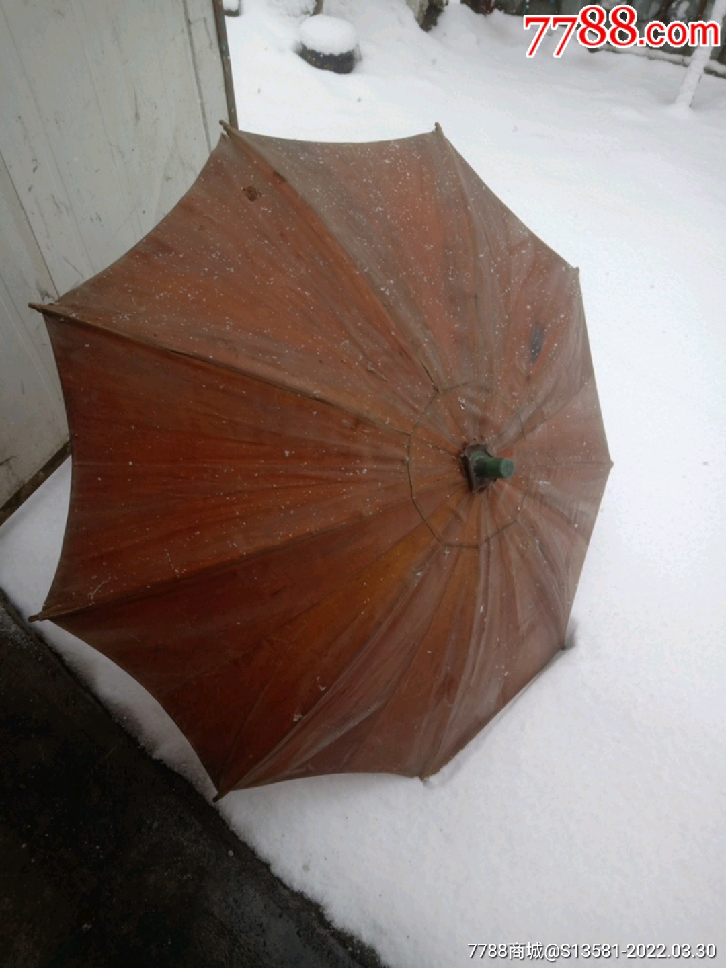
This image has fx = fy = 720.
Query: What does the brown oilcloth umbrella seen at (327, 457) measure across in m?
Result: 0.94 metres
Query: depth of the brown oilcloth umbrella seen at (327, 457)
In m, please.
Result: 1.00 metres
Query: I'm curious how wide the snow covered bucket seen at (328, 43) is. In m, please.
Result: 0.27 metres
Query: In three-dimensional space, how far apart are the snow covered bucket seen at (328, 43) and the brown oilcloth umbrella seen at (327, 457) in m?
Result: 2.63 metres
